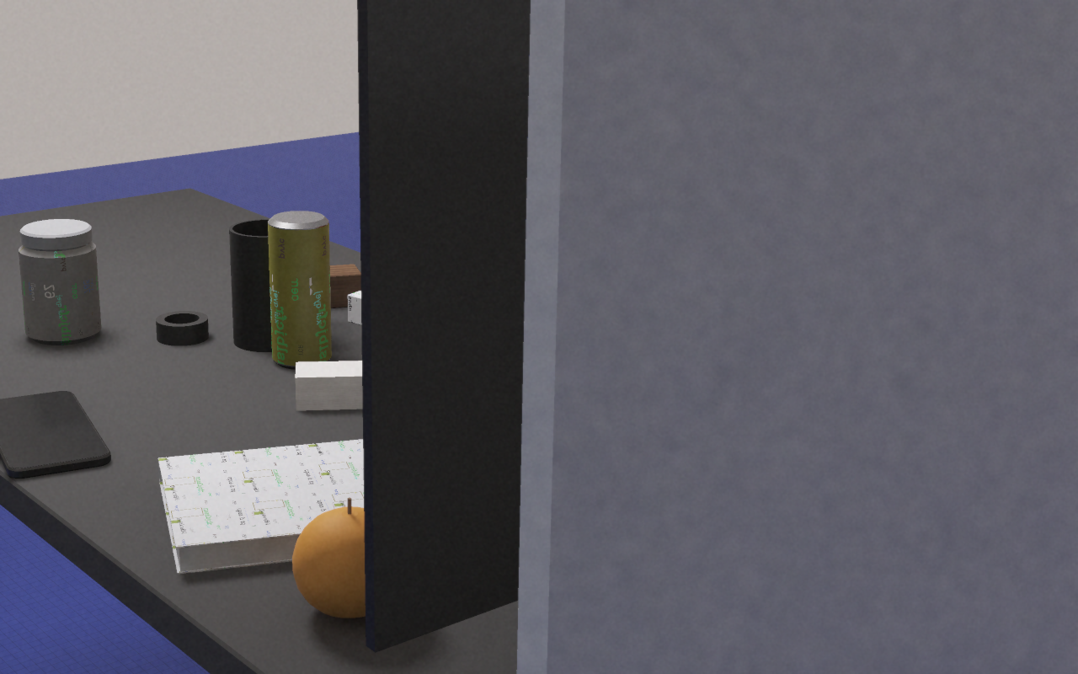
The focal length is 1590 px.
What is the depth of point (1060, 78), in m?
0.836
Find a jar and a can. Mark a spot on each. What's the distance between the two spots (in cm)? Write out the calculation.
Jar: at (59, 281), depth ≈ 143.7 cm
Can: at (300, 287), depth ≈ 138.5 cm
Offset across the image ≈ 22.6 cm
Depth offset = 143.7 - 138.5 = 5.2 cm
Total distance = sqrt(offset across the image^2 + depth offset^2) = sqrt(22.6^2 + 5.2^2) = 23.2 cm
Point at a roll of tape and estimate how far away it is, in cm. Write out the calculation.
Position in the image: (182, 328)
Edge pixels: (157, 328), (208, 328)
Size in the image = 208 - 157 = 51 px
Real size ≈ 4.6 cm
Distance from the camera = focal length * real size / size in the image = 1590 * 4.6 / 51 = 143.4 cm
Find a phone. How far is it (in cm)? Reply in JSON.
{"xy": [48, 435], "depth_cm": 123.2}
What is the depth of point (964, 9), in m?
0.765
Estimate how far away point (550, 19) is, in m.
0.607
